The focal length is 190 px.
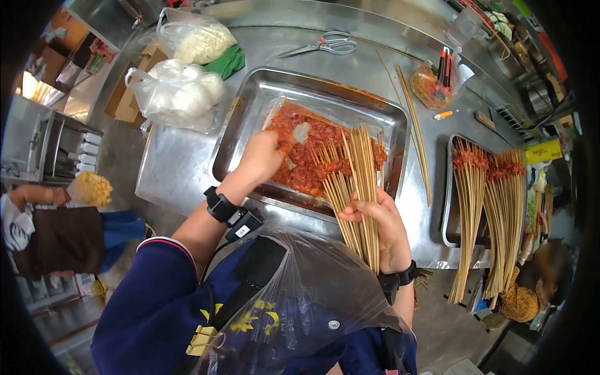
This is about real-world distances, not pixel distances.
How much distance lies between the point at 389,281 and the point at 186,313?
27.1 centimetres

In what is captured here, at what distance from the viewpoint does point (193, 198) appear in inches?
16.06

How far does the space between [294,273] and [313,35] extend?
1.858 feet

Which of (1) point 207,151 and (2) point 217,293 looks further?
(1) point 207,151

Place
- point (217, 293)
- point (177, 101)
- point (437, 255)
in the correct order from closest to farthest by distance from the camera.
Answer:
point (217, 293) → point (177, 101) → point (437, 255)

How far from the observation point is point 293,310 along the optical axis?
0.154 meters

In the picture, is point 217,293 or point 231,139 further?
point 231,139

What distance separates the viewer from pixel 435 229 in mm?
378

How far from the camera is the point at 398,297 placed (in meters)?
0.256

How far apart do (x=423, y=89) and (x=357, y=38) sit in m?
0.245

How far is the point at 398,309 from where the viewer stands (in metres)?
0.254

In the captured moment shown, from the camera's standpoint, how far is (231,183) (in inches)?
11.14

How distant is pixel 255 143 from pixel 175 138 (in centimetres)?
28.2

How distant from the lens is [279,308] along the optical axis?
0.507 feet

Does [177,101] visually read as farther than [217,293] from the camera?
Yes

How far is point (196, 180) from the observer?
415 mm

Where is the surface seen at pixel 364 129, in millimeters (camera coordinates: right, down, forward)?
(103, -81, 259)

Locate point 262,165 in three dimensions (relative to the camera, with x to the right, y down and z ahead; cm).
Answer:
(-4.7, -3.1, 28.5)

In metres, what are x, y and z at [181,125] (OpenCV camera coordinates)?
(-0.251, -0.135, 0.363)

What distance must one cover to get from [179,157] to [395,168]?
19.92 inches

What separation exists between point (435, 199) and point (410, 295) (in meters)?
0.253

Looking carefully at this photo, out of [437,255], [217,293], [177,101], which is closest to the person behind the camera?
[217,293]

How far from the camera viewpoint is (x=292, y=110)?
1.293 feet
